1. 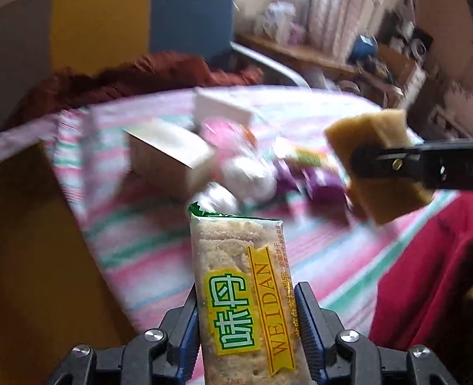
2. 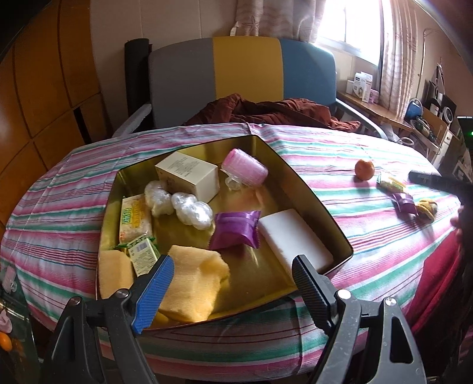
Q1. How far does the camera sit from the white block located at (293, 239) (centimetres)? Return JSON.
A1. {"value_cm": 20.6}

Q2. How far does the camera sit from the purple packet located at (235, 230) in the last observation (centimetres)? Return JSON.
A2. {"value_cm": 20.9}

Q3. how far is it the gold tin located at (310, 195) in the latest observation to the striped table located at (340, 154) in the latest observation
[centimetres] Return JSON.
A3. {"value_cm": 27.7}

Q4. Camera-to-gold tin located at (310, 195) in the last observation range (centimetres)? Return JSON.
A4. {"value_cm": 22.2}

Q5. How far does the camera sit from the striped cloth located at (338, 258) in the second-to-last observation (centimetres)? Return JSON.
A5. {"value_cm": 24.1}

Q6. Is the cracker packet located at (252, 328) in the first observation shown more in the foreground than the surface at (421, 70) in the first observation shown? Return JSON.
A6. {"value": true}

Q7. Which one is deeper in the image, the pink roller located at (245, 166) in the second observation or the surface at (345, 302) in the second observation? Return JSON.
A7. {"value": "pink roller located at (245, 166) in the second observation"}

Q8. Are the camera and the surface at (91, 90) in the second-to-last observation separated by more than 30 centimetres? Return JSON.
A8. {"value": true}

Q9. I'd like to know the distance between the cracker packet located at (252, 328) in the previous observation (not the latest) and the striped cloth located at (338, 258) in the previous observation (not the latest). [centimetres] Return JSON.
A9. {"value_cm": 18.3}

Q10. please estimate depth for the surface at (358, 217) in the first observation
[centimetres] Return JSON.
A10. {"value_cm": 29.6}

